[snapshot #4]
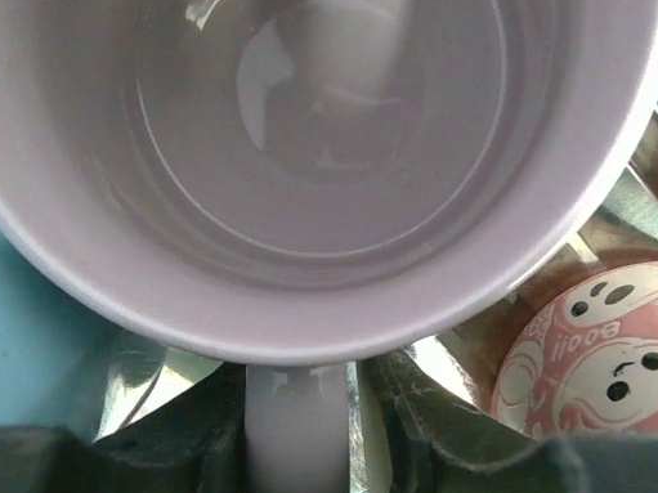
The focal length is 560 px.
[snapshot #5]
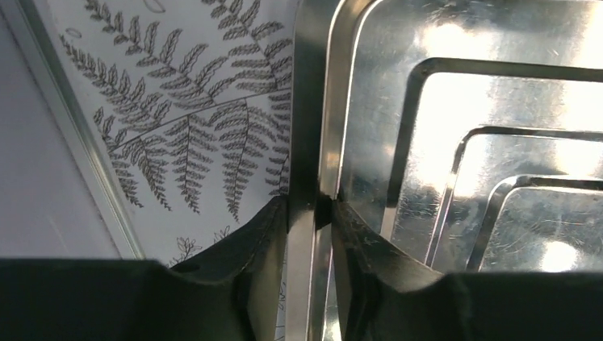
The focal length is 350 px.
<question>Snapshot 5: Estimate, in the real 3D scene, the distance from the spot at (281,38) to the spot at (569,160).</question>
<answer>Approx. 4.7 in</answer>
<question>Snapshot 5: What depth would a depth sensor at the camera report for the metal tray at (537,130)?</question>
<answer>Approx. 5.0 in</answer>
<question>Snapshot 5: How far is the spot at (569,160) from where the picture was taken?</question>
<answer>Approx. 5.1 in</answer>
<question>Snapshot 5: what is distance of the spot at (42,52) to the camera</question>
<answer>Approx. 5.4 in</answer>
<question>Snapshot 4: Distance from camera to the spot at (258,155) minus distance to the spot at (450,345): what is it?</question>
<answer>Approx. -1.0 in</answer>
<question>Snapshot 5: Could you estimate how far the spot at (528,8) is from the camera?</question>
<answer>Approx. 4.2 in</answer>
